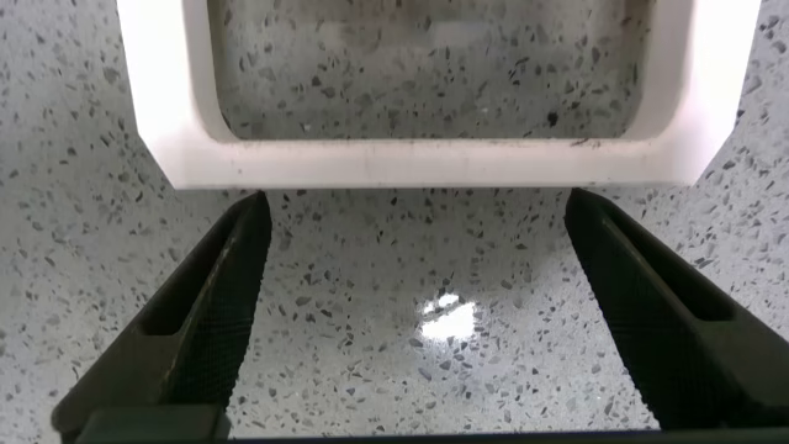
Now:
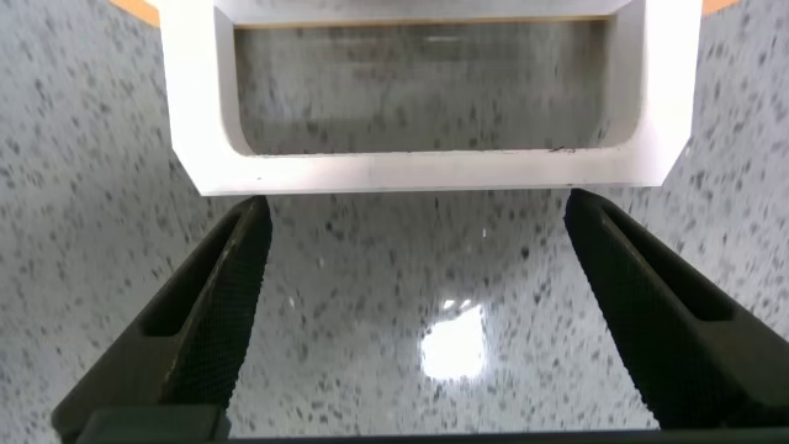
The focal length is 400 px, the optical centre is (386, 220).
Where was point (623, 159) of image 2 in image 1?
moved
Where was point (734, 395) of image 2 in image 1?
on the gripper
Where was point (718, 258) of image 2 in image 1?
[778, 136]
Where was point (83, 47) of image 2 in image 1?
out of view
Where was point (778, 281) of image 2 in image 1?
out of view
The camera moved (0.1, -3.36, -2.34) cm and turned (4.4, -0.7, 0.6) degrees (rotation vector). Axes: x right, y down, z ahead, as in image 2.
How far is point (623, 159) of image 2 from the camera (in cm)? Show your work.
Match in image 1: it moved, so can't triangulate
Estimated depth ≈ 11.2 cm
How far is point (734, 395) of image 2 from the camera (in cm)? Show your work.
Match in image 1: it moves with the camera, so can't triangulate
Estimated depth ≈ 6.1 cm
